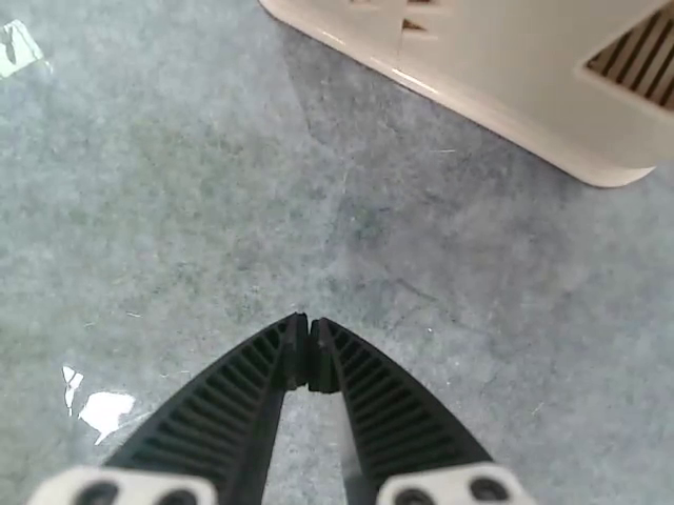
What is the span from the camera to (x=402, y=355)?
6.29 inches

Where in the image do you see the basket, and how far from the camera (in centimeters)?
(494, 75), 10.6 centimeters

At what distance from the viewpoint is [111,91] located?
0.158 meters

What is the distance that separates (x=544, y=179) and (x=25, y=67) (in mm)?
176

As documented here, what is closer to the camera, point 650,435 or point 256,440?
point 256,440

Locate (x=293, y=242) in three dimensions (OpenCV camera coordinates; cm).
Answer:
(-1.8, -0.4, 15.9)

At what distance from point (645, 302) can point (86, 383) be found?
7.46 inches

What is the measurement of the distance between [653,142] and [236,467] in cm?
10.9

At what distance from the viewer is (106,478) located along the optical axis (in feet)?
0.225

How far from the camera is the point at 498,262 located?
0.156 m

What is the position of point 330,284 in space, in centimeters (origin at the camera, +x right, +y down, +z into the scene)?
(-0.6, 1.1, 15.9)

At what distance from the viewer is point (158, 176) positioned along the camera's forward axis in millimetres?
159

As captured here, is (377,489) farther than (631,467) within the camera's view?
No

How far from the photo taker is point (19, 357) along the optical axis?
16.5 cm

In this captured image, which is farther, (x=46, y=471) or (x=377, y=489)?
(x=46, y=471)

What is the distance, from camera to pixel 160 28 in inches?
6.15

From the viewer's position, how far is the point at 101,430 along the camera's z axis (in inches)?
6.52

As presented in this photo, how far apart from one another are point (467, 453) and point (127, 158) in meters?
0.139
